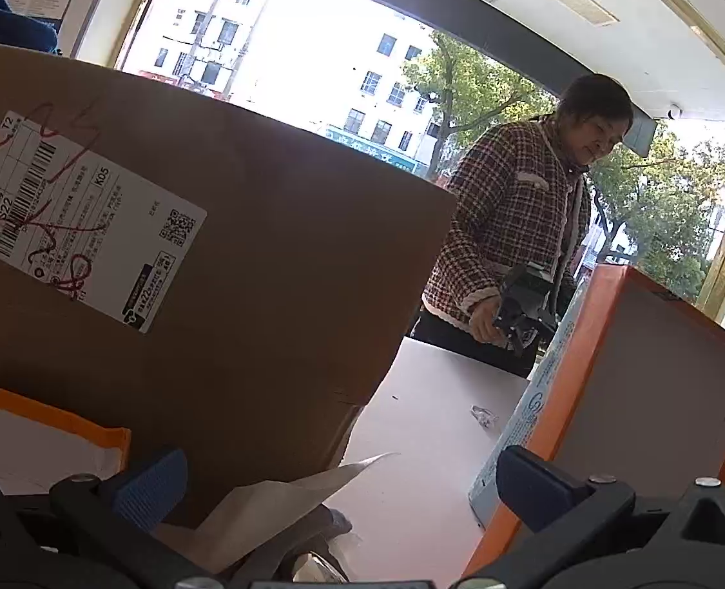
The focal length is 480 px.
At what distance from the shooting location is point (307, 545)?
0.28 metres

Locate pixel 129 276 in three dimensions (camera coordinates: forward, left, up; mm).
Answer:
(242, 127, 12)

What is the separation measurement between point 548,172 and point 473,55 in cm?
295.8

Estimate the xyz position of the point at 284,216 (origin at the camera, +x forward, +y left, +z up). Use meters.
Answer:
(0.260, 0.042, 0.043)

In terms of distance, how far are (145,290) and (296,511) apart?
0.491 ft

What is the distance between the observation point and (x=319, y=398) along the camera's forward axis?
0.30 m

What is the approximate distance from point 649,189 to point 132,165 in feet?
14.67

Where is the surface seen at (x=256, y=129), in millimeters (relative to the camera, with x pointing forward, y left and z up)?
(243, 55, 88)

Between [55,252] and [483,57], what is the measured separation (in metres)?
3.95

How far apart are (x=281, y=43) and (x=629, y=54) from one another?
2588 millimetres

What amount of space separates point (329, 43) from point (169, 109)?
348.9cm

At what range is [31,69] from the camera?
7.57 inches

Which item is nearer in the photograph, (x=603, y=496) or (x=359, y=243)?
(x=603, y=496)

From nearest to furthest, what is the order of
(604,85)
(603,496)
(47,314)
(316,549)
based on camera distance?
(603,496) → (47,314) → (316,549) → (604,85)

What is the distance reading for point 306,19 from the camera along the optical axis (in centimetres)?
312.2

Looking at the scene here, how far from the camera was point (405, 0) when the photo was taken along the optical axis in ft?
10.33

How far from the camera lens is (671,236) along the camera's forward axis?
340.1cm

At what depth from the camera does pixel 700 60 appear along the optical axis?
7.673 feet

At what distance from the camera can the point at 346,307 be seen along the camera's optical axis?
28.6cm

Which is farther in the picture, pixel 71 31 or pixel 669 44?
pixel 669 44

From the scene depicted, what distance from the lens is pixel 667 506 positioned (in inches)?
3.12

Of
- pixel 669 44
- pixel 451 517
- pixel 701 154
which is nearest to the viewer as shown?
pixel 451 517
